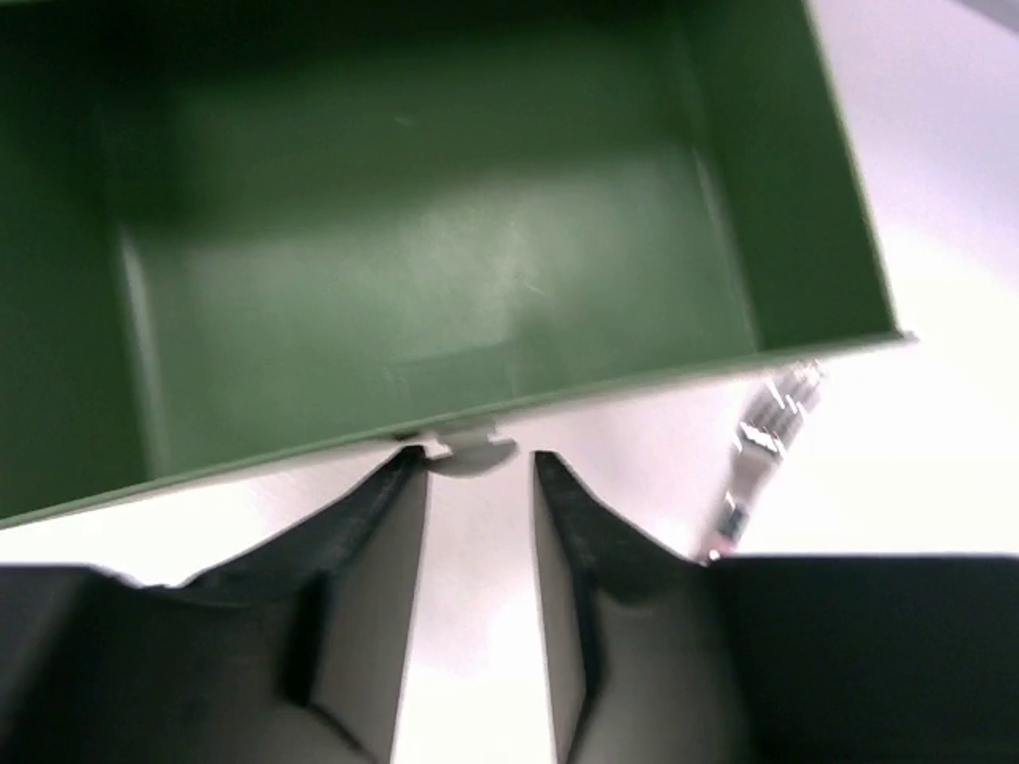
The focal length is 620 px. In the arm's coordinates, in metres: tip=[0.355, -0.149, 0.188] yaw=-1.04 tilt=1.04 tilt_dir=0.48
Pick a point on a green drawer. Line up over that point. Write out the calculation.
Green drawer: pixel (303, 223)
Where the gripper would land: (466, 477)
Error right in the image ≈ -0.048 m
Error up in the image ≈ 0.065 m
Image right, in the arm's axes = (cos(yaw), sin(yaw)) = (cos(-1.04), sin(-1.04)) = (0.506, -0.862)
Image up, in the arm's axes = (-sin(yaw), cos(yaw)) = (0.862, 0.506)
Move = error right × image right + error up × image up = -0.048 × (0.506, -0.862) + 0.065 × (0.862, 0.506) = (0.032, 0.074) m
Goal = tip + move = (0.355, -0.149) + (0.032, 0.074) = (0.387, -0.075) m
Length of the move = √(0.032² + 0.074²) = 0.081 m
Lined up already (within 0.02 m)? 0.081 ≥ 0.02, so no
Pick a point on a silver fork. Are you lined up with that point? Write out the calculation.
Silver fork: pixel (776, 413)
Where the gripper would land: (466, 477)
Error right in the image ≈ 0.164 m
Error up in the image ≈ 0.035 m
Image right, in the arm's axes = (cos(yaw), sin(yaw)) = (cos(-1.04), sin(-1.04)) = (0.506, -0.862)
Image up, in the arm's axes = (-sin(yaw), cos(yaw)) = (0.862, 0.506)
Move = error right × image right + error up × image up = 0.164 × (0.506, -0.862) + 0.035 × (0.862, 0.506) = (0.113, -0.124) m
Goal = tip + move = (0.355, -0.149) + (0.113, -0.124) = (0.468, -0.273) m
Length of the move = √(0.113² + (-0.124)²) = 0.168 m
Lined up (within 0.02 m)? 0.168 ≥ 0.02, so no
